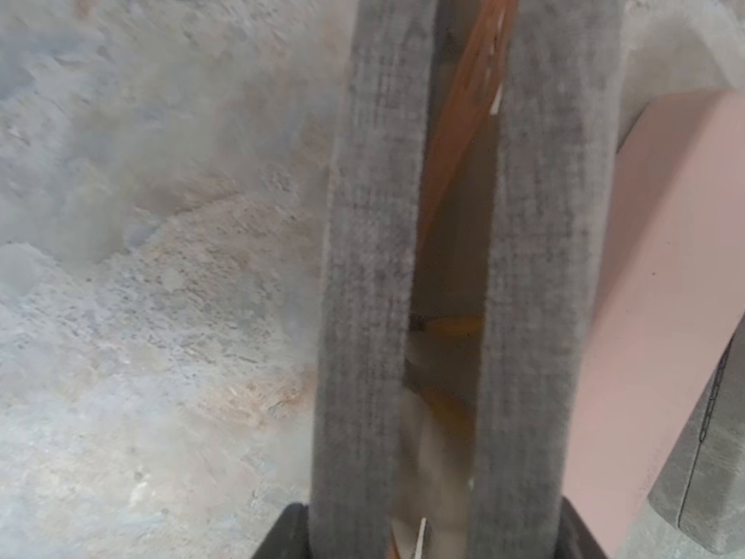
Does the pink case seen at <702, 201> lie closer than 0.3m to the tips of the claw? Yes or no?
yes

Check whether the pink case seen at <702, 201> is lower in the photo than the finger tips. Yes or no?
no

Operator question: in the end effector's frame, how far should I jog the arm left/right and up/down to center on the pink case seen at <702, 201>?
right: 0.091m, then up: 0.027m

